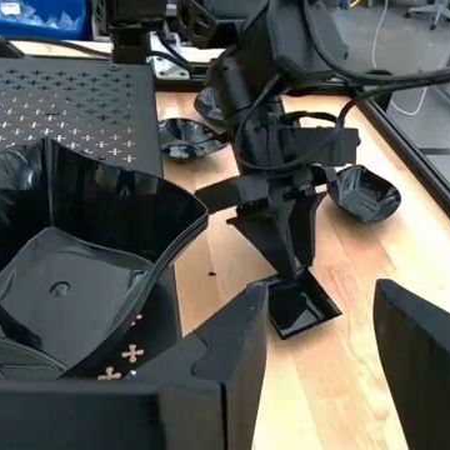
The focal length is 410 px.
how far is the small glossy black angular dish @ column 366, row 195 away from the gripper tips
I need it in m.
0.393 meters
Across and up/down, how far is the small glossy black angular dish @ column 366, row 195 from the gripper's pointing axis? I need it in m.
right by 0.094 meters, down by 0.080 meters
